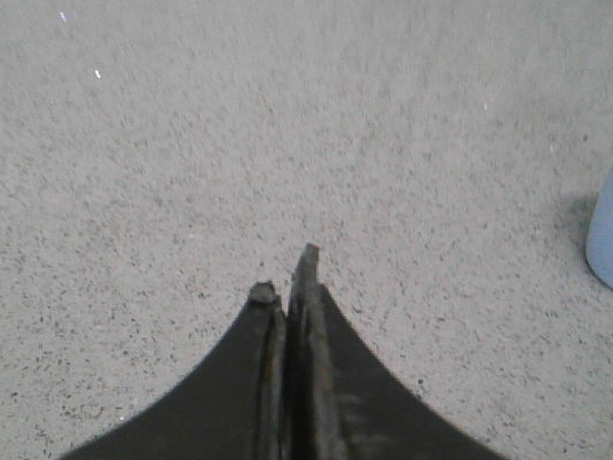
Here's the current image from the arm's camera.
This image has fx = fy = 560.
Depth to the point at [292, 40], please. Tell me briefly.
Relative to the camera, the point at [292, 40] sits at a depth of 519 mm.

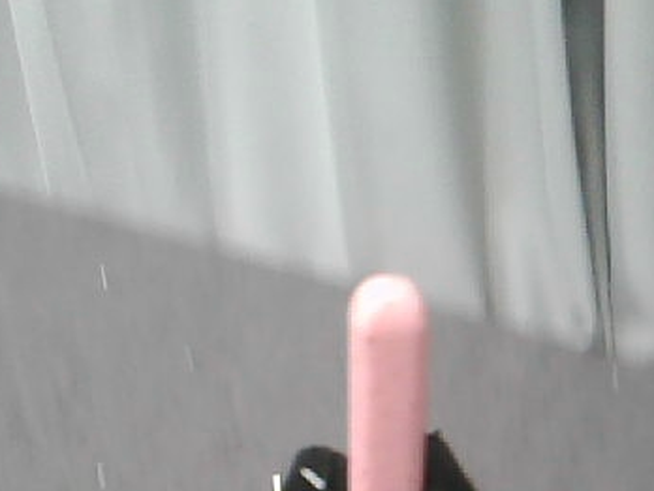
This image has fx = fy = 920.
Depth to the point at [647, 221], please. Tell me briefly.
Relative to the camera, the point at [647, 221] sits at a depth of 582 mm.

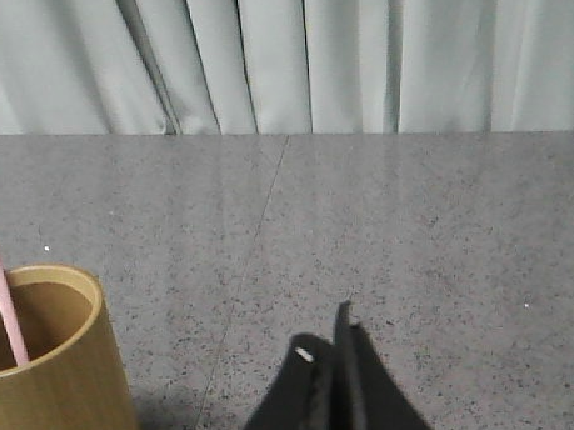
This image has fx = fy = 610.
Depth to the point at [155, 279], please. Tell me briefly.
Relative to the camera, the point at [155, 279] sits at a depth of 532 mm.

